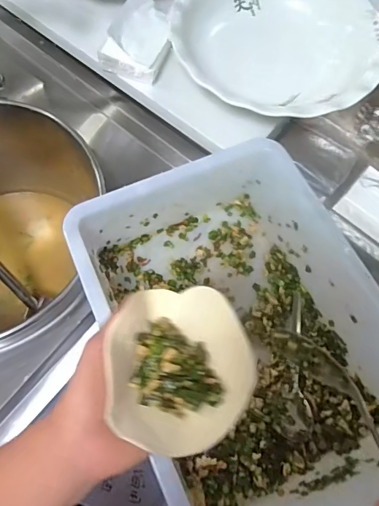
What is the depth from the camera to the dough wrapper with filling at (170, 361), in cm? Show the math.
Opposite edges: (183, 290), (183, 457)
Real size across the line of sight ≈ 12.9 cm
Size in pixels = 457 − 290 = 167 px
Focal length ≈ 430 px
Depth = focal length × real size / size in pixels = 430 × 12.9 / 167 = 33.2 cm
